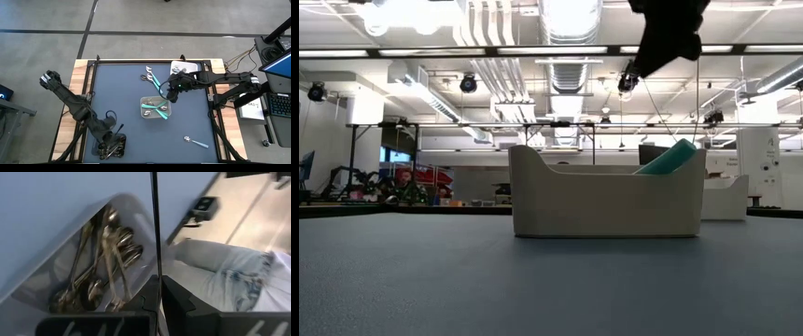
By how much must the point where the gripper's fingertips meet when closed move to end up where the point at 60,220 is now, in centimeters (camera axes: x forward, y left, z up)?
(9.0, 12.7, 6.6)

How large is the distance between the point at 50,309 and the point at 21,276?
6.5 centimetres

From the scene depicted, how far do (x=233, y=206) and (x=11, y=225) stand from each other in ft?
8.017

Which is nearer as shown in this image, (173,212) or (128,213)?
(128,213)

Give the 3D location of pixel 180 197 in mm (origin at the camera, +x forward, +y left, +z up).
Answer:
(312, -70, 123)

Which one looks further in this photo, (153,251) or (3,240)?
(153,251)

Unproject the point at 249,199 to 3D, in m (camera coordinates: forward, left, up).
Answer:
(2.260, -1.593, 0.868)

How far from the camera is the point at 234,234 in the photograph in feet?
7.524

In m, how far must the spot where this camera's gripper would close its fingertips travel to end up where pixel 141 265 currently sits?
0.194

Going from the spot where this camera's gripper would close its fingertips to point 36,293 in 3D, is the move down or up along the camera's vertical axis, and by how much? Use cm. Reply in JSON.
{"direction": "down", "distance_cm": 3.3}

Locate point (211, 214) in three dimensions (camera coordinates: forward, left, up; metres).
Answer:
(0.306, -0.135, 0.085)

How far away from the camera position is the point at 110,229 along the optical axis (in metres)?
0.239

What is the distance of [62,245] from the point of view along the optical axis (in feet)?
0.680

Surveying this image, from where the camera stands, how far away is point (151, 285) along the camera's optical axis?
0.085m

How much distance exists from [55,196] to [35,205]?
25 millimetres

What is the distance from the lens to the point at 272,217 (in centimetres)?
294.8

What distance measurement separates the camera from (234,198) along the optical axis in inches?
79.56

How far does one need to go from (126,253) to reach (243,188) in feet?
8.174

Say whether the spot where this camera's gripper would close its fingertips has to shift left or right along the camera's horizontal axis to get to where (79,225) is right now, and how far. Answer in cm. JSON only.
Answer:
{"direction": "left", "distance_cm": 10.4}

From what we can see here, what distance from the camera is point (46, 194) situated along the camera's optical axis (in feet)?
0.598

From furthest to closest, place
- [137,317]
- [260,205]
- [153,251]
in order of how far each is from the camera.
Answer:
[260,205] → [153,251] → [137,317]

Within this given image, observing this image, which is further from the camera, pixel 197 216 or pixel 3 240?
pixel 197 216

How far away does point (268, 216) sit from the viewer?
2.854 m

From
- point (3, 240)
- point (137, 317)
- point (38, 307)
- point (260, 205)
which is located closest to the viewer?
point (137, 317)

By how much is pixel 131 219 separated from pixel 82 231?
0.086m

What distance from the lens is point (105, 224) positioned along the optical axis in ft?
0.761

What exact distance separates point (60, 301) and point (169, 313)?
210 mm
